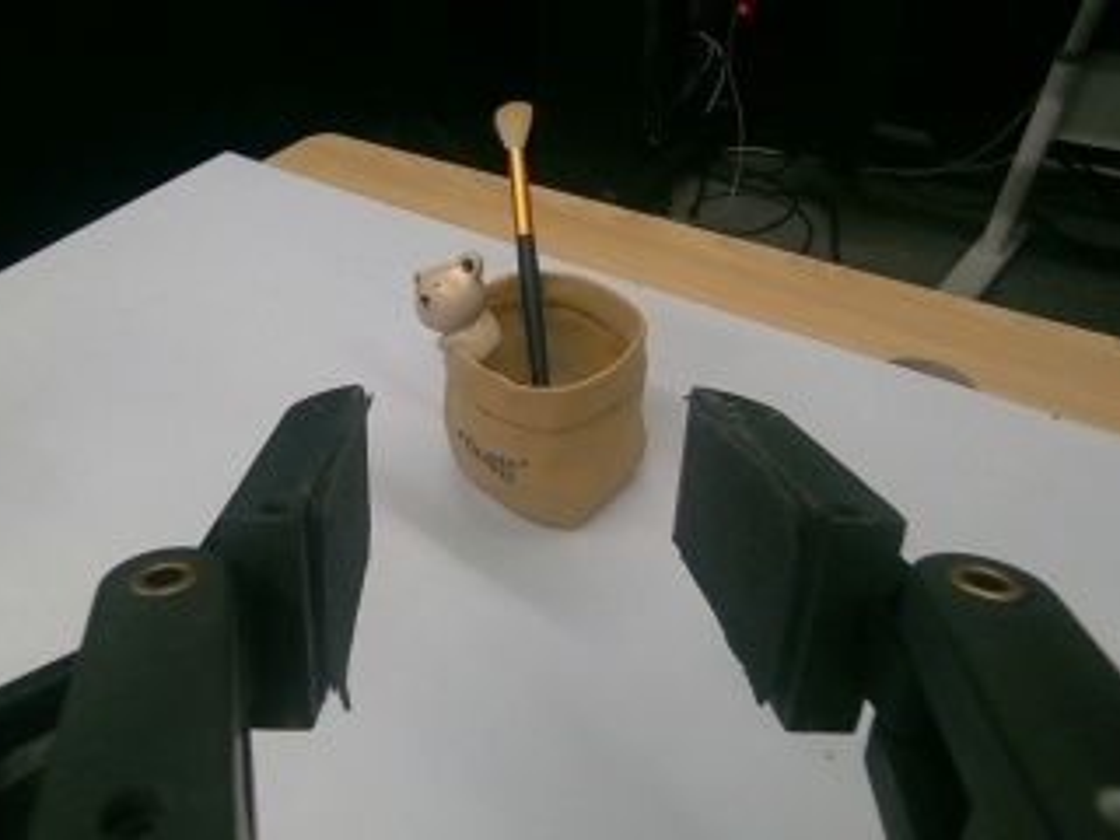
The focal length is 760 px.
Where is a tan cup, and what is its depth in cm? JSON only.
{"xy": [547, 442], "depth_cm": 27.6}
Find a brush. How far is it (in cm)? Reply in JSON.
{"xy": [516, 113], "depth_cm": 30.4}
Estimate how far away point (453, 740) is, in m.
0.257
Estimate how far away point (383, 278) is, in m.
0.472
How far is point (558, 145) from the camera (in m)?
1.729
